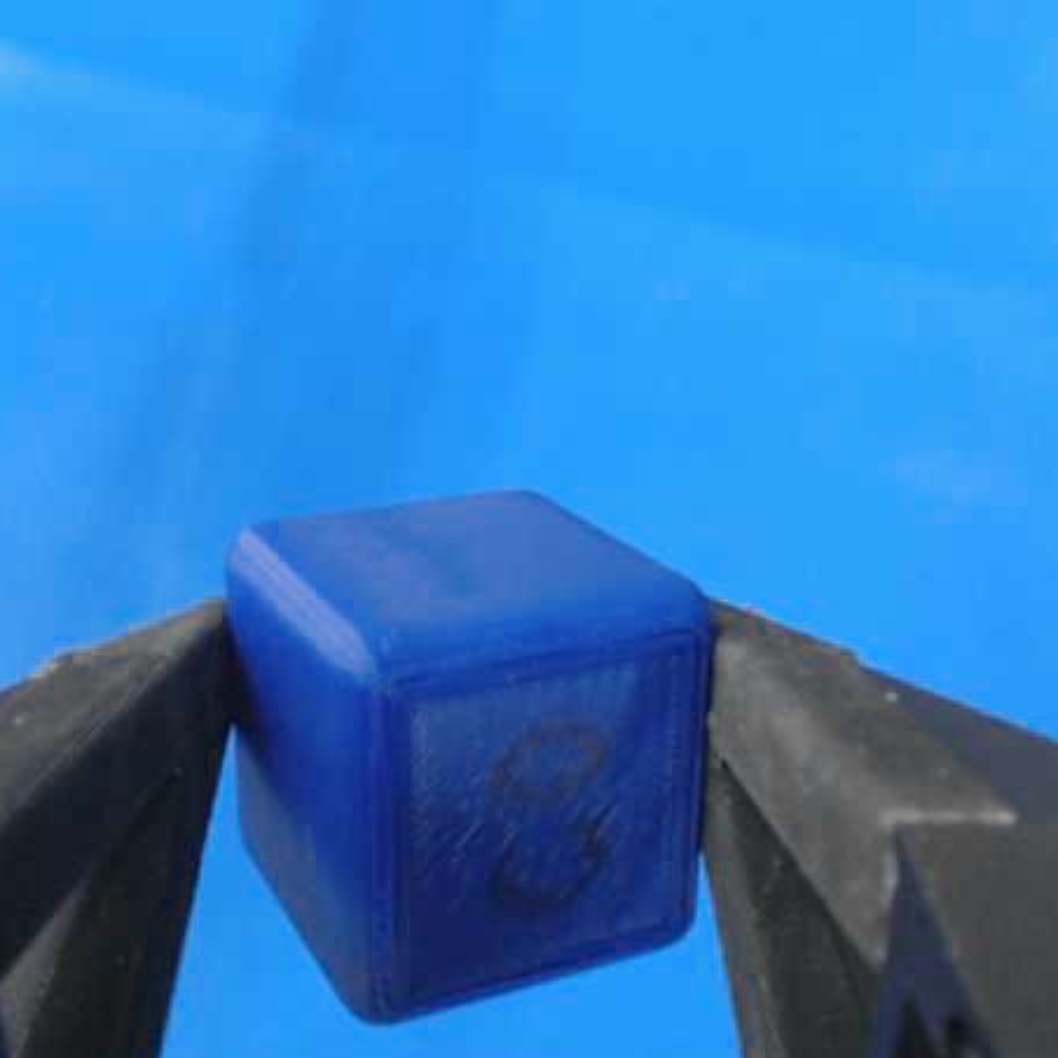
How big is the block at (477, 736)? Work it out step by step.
Physical size ≈ 5.0 cm
Opposite edges: (463, 499), (493, 994)
Size in the image = √((493 - 463)² + (994 - 499)²) = 496 px
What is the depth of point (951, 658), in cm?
36.2
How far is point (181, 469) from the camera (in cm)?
36.9
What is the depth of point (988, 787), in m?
0.097
